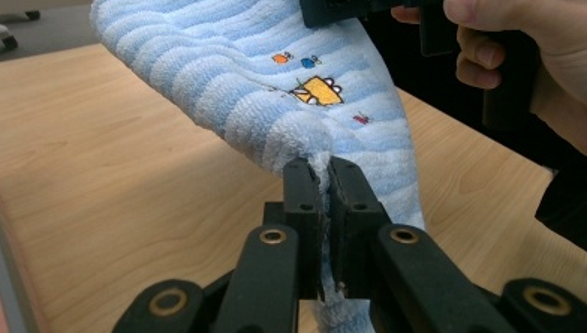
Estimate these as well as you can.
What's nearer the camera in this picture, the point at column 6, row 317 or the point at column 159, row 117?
the point at column 6, row 317
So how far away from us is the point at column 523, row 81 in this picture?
18.2cm
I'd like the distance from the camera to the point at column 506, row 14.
13.6cm
